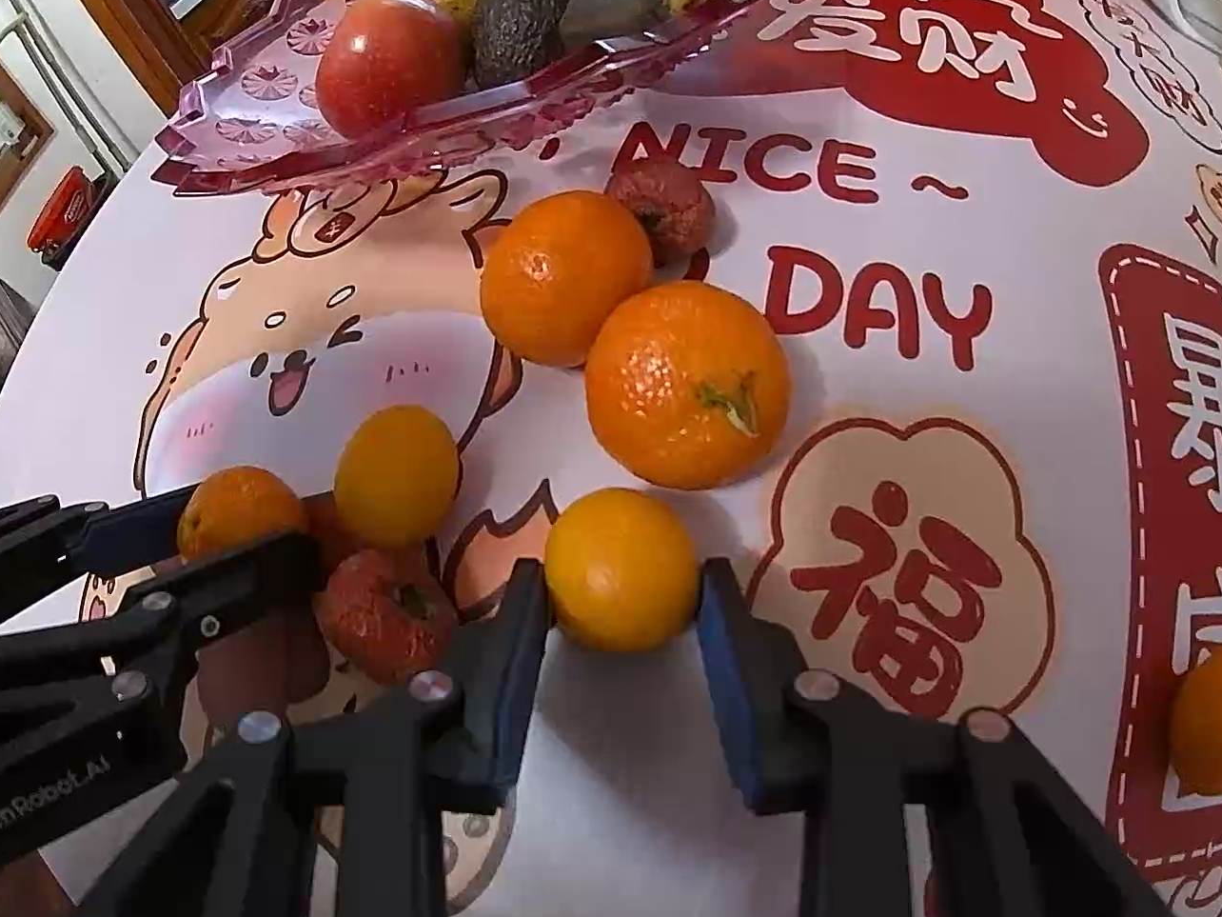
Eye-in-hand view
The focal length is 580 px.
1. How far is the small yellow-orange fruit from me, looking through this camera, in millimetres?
106
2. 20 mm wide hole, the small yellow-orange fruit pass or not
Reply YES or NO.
NO
